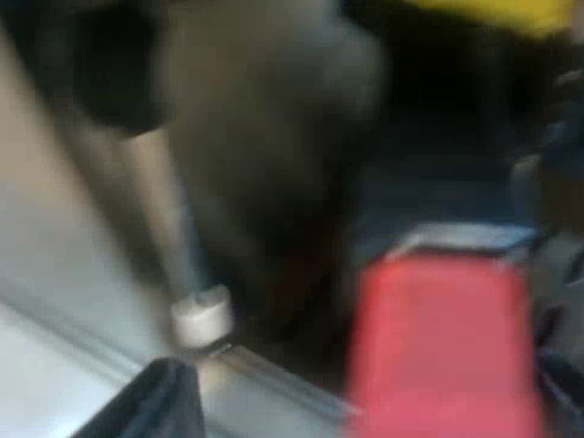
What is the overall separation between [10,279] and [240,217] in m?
0.108

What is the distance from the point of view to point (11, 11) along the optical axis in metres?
0.159

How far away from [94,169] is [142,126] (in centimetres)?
2.8

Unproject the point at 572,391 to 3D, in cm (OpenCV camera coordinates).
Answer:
(3.7, 2.3, 9.5)

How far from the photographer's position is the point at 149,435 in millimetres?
93

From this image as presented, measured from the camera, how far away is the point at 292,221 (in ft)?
0.922

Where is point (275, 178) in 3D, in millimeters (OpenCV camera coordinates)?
(-6, -15, 260)

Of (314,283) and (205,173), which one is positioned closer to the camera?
(205,173)

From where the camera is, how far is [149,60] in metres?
0.165

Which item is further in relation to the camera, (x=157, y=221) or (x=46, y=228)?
(x=46, y=228)

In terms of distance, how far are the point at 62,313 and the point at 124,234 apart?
83 millimetres

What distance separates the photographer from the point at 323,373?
9.72 inches

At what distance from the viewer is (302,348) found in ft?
0.833

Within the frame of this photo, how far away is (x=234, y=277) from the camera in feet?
0.842

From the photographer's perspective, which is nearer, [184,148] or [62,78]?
[62,78]

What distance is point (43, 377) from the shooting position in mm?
264

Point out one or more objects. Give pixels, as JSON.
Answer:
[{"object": "handle", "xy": [443, 394]}]

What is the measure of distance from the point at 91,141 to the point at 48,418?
11.4 centimetres
